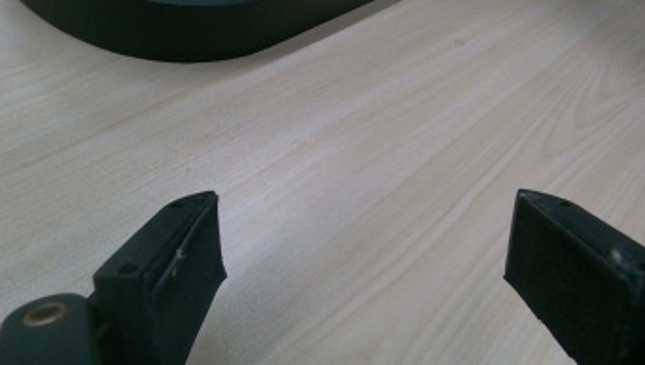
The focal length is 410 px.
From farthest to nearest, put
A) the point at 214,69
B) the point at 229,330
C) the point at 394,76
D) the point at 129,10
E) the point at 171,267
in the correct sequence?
1. the point at 394,76
2. the point at 214,69
3. the point at 129,10
4. the point at 229,330
5. the point at 171,267

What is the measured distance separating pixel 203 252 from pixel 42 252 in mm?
72

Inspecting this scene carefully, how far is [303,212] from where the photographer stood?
15.6 centimetres

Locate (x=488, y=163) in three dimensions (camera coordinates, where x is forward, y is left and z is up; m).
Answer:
(0.196, -0.080, 0.009)

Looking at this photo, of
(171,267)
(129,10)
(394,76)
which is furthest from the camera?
(394,76)

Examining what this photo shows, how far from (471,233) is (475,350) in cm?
4.8

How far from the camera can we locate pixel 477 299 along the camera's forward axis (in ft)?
0.517

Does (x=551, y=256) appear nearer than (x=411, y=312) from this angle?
Yes

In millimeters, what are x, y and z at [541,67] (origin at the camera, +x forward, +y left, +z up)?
(250, -135, 71)

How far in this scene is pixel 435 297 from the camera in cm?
15.3

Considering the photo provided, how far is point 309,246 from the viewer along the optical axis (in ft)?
0.493

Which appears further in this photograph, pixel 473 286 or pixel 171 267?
pixel 473 286

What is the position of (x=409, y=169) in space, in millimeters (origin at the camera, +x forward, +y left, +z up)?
(181, -38, 6)

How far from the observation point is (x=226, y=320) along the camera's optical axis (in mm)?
130

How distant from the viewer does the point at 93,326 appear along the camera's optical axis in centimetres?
6.2

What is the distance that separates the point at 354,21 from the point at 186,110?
0.108 meters

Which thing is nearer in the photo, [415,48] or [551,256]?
[551,256]

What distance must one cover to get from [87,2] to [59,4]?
0.014 m

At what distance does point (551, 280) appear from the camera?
0.267 feet

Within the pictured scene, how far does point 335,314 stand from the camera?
140 millimetres

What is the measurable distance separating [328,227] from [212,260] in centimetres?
6.8

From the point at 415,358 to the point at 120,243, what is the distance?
0.106 metres

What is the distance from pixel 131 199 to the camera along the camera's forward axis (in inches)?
5.56
